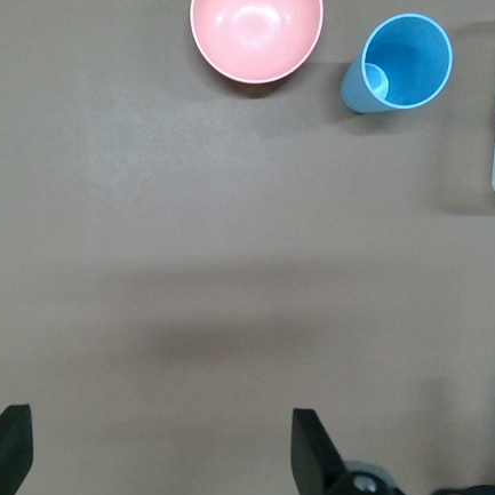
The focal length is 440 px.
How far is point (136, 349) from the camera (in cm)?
55.6
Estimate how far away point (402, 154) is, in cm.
51.8
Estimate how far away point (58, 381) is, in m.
0.564
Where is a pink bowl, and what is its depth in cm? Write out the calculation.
Pixel: (256, 29)
Endpoints: (192, 32), (320, 32)
Span in pixels = 320 − 192 = 128 px
True span ≈ 13.2 cm
Distance from the camera = focal length × true span ÷ span in pixels = 440 × 13.2 ÷ 128 = 45.4 cm
